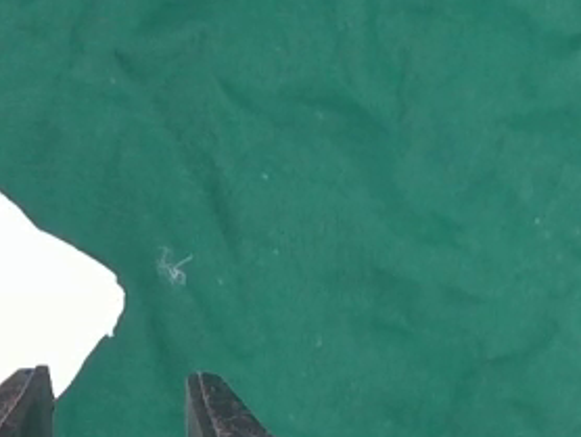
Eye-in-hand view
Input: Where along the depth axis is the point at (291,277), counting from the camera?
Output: 12.0 in
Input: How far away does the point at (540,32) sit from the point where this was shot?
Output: 13.2 in
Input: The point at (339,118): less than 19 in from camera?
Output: Yes
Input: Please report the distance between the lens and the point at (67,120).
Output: 10.4 in
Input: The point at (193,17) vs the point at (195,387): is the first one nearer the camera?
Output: No
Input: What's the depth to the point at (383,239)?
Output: 12.6 in
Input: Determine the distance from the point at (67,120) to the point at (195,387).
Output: 6.3 in
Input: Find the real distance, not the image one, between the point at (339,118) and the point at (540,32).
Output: 3.5 in
